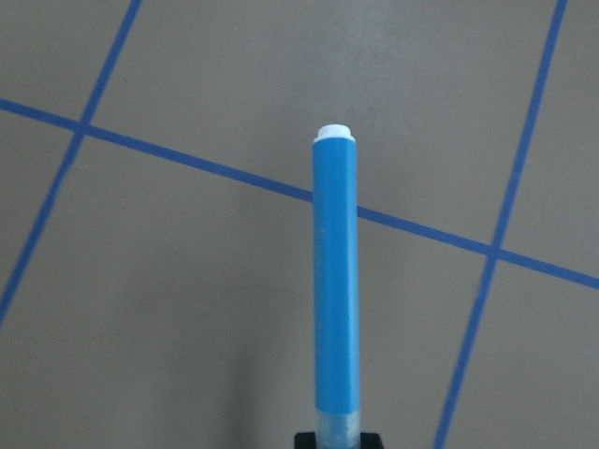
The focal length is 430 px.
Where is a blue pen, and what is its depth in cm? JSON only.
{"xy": [335, 203], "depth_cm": 15.0}
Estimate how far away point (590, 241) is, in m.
0.409
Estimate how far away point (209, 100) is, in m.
0.410
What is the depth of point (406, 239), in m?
0.402
